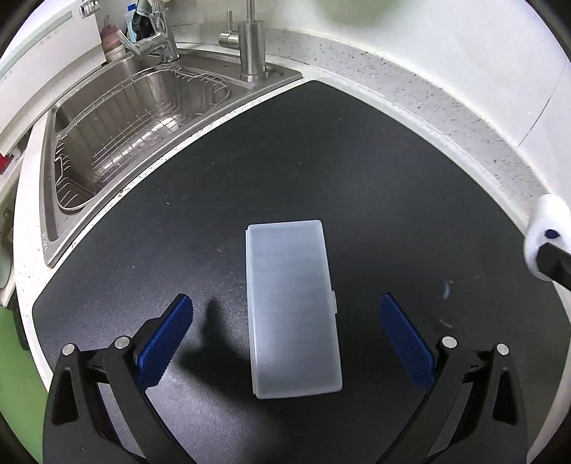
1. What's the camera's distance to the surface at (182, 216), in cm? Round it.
15 centimetres
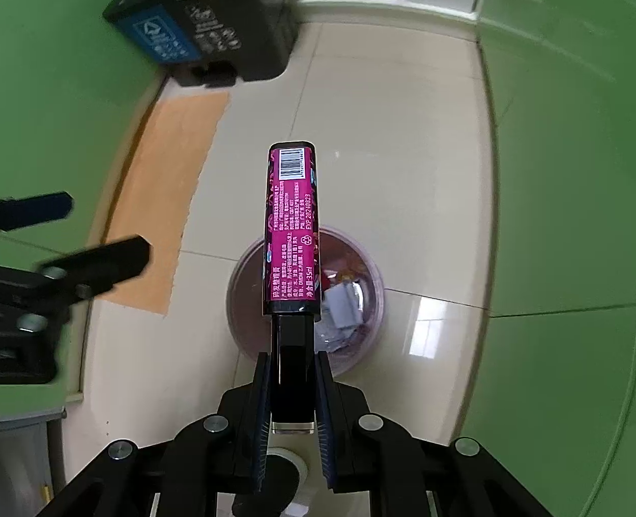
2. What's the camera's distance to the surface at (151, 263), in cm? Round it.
68 centimetres
